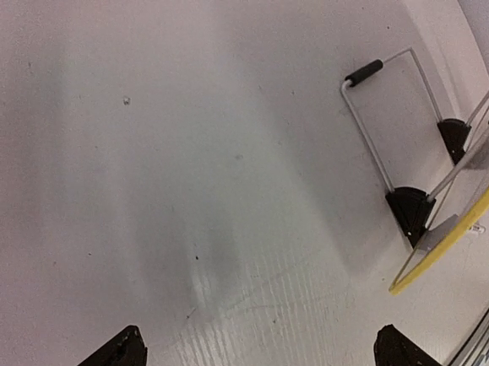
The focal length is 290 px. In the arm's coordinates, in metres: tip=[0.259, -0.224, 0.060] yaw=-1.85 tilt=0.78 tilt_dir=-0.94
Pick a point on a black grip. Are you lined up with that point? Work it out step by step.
Black grip: at (374, 67)
Spot straight below the gripper: (205, 307)
Error right in the picture ≈ 0.148 m
Error up in the picture ≈ 0.191 m
Picture right, in the arm's axes = (cos(yaw), sin(yaw)) = (cos(-1.85), sin(-1.85)) = (-0.276, -0.961)
Picture up, in the arm's axes = (-sin(yaw), cos(yaw)) = (0.961, -0.276)
Move = error right × picture right + error up × picture up = 0.148 × (-0.276, -0.961) + 0.191 × (0.961, -0.276) = (0.143, -0.195) m
Target = tip + move = (0.259, -0.224) + (0.143, -0.195) = (0.402, -0.419) m
Distance to move = √(0.143² + (-0.195)²) = 0.242 m
Lined up (within 0.02 m)? 0.242 ≥ 0.02, so no
